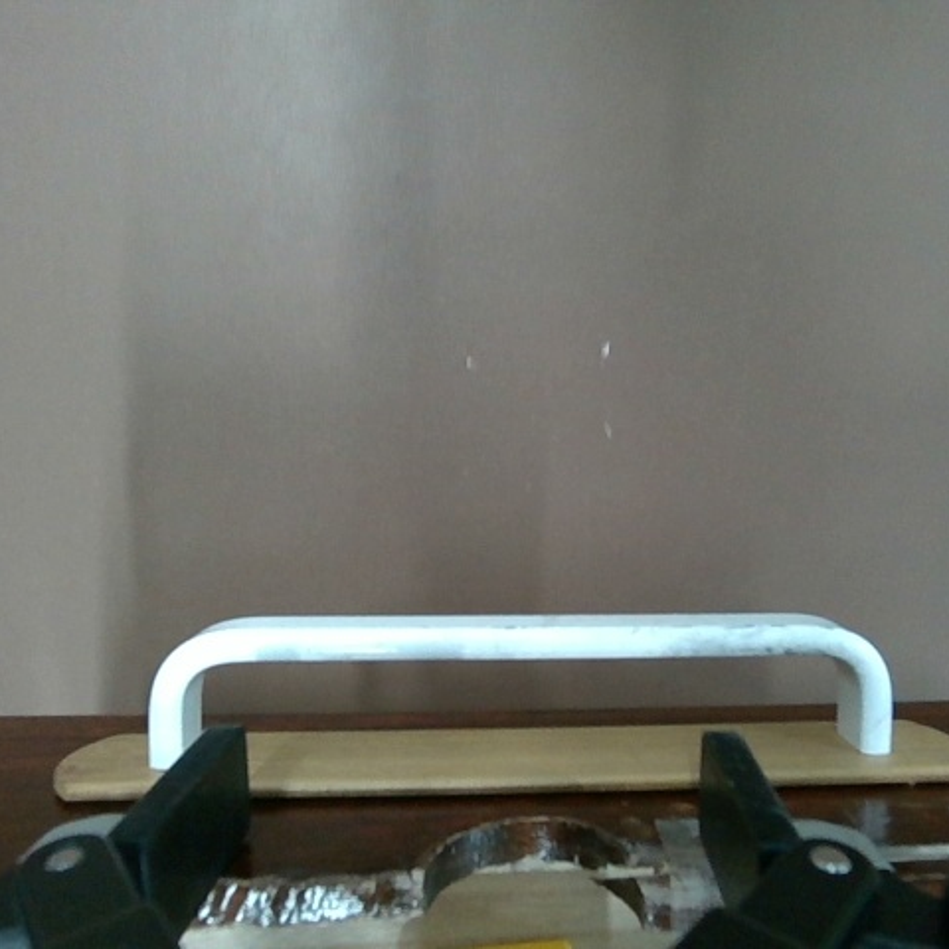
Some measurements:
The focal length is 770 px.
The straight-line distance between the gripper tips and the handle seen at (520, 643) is 4 cm.
